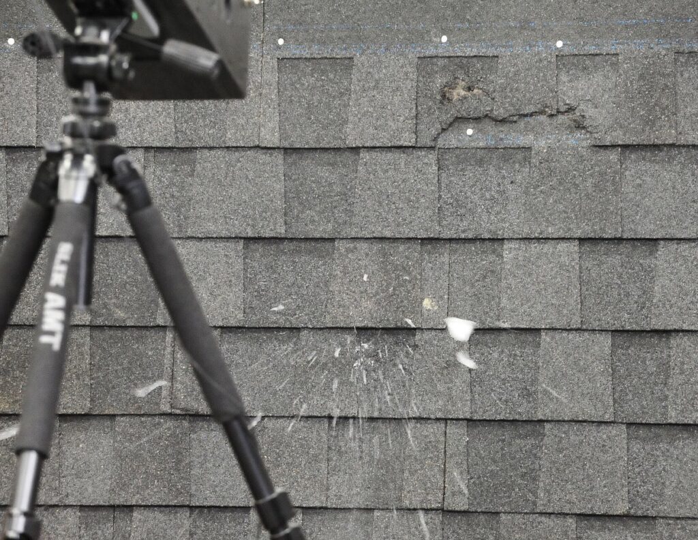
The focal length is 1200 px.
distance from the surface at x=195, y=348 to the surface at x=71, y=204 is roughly 0.7 ft
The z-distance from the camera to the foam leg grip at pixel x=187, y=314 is 4.7 ft.
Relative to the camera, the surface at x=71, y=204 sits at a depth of 4.4 ft.
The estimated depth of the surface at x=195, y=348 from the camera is 4.7 ft.
